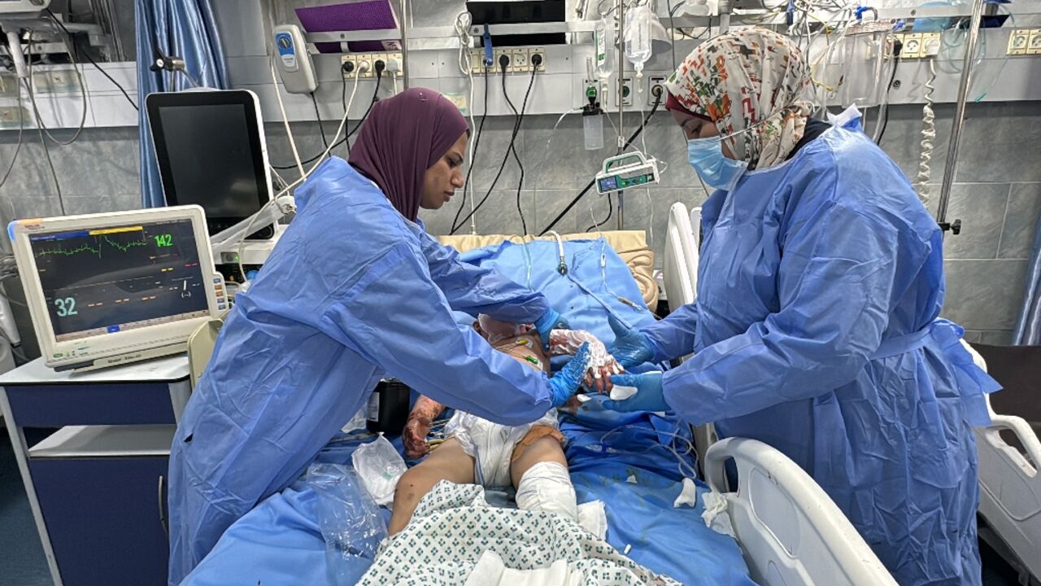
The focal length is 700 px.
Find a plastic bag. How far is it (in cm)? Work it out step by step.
Pixel: (346, 522)
Endpoints: (333, 464), (356, 582)
Size in the image = √((356 - 333)² + (582 - 464)²) = 120 px
Real size ≈ 18.6 cm
Depth = focal length × real size / size in the image = 700 × 18.6 / 120 = 108.5 cm
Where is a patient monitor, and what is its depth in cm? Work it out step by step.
Pixel: (117, 282)
Endpoints: (25, 291), (219, 274)
Size in the image = √((219 - 25)² + (291 - 274)²) = 195 px
Real size ≈ 40.0 cm
Depth = focal length × real size / size in the image = 700 × 40.0 / 195 = 143.6 cm
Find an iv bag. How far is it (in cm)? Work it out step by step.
Pixel: (604, 48)
Endpoints: (603, 18), (605, 80)
Size in the image = √((605 - 603)² + (80 - 18)²) = 62 px
Real size ≈ 16.7 cm
Depth = focal length × real size / size in the image = 700 × 16.7 / 62 = 188.5 cm
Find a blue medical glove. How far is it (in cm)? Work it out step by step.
Pixel: (571, 377)
Endpoints: (553, 406), (588, 342)
Size in the image = √((588 - 553)² + (406 - 342)²) = 73 px
Real size ≈ 12.5 cm
Depth = focal length × real size / size in the image = 700 × 12.5 / 73 = 119.9 cm
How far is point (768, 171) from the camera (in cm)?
104.7
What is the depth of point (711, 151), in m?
1.073
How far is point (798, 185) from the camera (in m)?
0.993
